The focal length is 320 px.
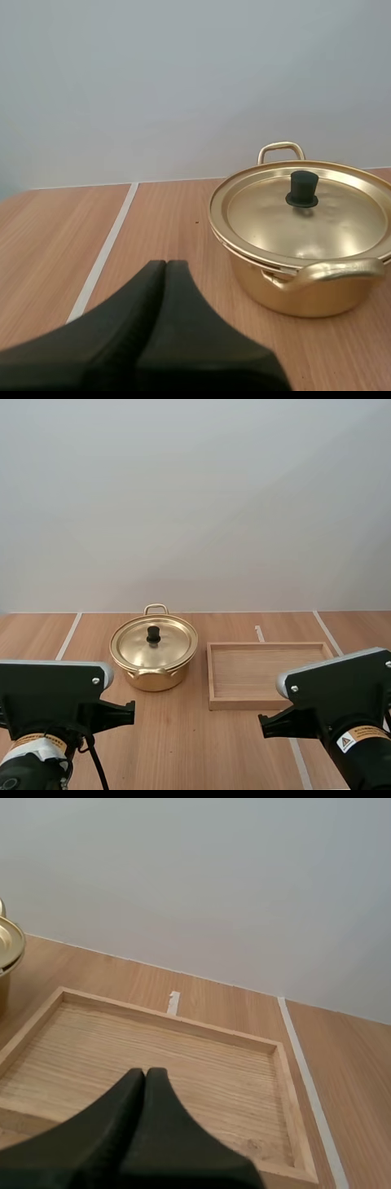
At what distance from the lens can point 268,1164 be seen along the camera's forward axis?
0.229 metres

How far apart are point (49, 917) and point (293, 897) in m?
0.354

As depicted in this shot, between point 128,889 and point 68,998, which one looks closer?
point 68,998

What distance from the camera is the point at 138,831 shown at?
0.399 metres

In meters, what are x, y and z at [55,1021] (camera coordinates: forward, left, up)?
(0.320, 0.145, -0.029)

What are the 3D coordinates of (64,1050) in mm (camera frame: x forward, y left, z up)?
(290, 124, -54)

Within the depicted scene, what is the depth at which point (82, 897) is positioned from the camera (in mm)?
447

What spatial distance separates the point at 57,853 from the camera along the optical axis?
41.7cm

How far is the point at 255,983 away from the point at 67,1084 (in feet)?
1.076

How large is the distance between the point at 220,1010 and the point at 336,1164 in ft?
0.729

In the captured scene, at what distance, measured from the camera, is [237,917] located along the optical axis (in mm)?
450

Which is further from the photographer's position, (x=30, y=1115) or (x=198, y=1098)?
(x=198, y=1098)

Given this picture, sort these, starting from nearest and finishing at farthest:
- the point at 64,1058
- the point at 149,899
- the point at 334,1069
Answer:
the point at 64,1058 < the point at 334,1069 < the point at 149,899

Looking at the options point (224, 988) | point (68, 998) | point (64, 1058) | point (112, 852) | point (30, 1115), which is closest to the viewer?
point (30, 1115)

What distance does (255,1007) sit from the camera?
0.467m

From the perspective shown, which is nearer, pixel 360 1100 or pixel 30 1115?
pixel 30 1115

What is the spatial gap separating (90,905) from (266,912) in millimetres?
251

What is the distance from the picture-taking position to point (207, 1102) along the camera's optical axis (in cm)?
28.4

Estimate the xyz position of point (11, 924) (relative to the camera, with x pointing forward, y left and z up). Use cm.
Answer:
(33.1, 19.9, 7.4)

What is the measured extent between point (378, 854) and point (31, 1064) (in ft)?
1.501

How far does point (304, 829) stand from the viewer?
15.35 inches

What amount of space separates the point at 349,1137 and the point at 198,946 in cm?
30.6

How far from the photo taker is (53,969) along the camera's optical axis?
0.415 metres
